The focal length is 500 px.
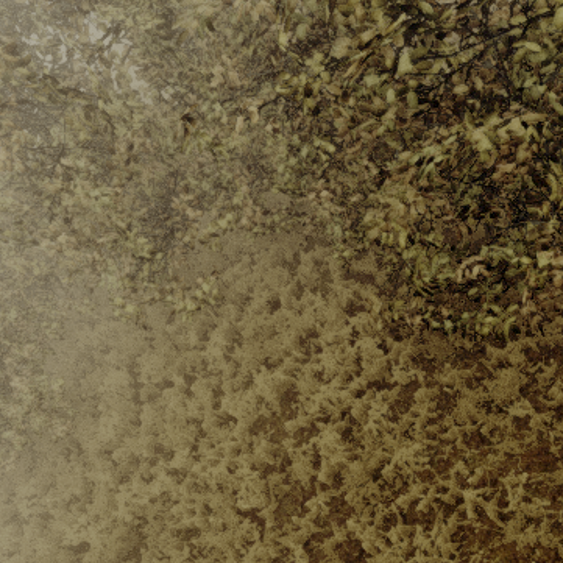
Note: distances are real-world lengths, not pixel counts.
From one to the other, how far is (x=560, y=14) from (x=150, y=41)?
200 inches

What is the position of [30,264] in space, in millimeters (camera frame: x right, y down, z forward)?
(-4906, -287, 9836)

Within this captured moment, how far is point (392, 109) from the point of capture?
407cm

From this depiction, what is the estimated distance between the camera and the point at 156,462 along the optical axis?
28.7 feet

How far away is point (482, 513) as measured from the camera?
579cm

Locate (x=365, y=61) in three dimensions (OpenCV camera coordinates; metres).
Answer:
(0.55, -1.42, 3.46)

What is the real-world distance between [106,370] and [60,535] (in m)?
3.26

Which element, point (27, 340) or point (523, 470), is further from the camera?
point (27, 340)

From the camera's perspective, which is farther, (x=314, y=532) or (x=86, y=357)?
(x=86, y=357)

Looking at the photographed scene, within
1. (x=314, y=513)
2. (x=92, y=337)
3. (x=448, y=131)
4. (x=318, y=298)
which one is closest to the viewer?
(x=448, y=131)

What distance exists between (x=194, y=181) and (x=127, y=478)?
5.44 m

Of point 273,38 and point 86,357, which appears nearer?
point 273,38

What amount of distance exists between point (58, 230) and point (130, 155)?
1.80 meters

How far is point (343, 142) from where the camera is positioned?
6.26 meters

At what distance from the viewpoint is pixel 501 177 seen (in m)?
4.44

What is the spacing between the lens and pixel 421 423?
668 centimetres

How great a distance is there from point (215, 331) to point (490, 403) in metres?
4.94

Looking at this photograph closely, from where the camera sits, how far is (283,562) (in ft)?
21.7

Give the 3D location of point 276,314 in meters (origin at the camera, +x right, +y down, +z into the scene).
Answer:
(-0.08, 0.62, 8.81)

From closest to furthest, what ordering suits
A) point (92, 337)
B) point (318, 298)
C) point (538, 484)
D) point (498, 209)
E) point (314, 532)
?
point (498, 209), point (538, 484), point (314, 532), point (318, 298), point (92, 337)

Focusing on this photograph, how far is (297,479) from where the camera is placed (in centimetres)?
718

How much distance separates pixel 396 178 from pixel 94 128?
3.89 metres

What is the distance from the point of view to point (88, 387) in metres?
10.6
